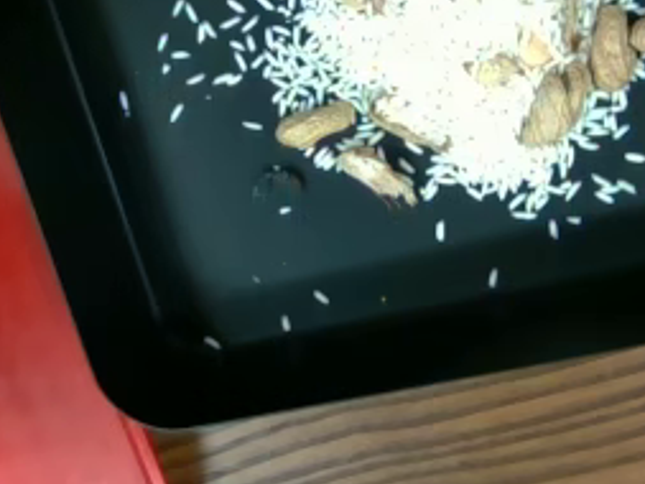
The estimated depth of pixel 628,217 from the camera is 10.3 in.
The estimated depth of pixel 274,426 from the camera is 12.0 in.
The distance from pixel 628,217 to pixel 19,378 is 8.8 in.
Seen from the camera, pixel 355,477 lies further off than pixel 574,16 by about 2.5 in.
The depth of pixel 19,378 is 12.3 in.
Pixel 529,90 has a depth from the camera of 9.8 in.
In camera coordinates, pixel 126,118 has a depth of 10.9 in.
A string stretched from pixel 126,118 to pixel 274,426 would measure 4.8 in.
